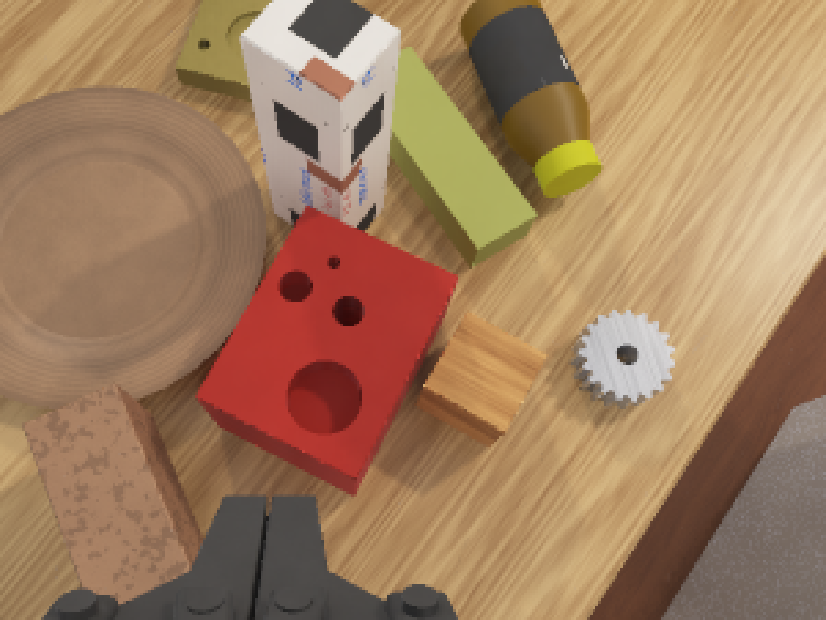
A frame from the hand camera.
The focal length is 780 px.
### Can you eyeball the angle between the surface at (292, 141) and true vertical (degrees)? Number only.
0

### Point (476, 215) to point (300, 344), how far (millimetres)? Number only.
119

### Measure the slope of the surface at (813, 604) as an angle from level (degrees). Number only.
90

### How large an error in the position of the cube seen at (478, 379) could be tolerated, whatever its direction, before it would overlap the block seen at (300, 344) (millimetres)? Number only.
6

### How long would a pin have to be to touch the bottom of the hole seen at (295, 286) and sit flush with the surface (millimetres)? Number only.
15

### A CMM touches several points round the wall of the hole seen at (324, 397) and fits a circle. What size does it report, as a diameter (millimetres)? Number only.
30

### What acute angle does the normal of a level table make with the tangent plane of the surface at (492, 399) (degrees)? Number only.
90

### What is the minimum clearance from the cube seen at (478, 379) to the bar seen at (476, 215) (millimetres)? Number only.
38

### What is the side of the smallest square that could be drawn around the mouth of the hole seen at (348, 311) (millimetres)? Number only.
13

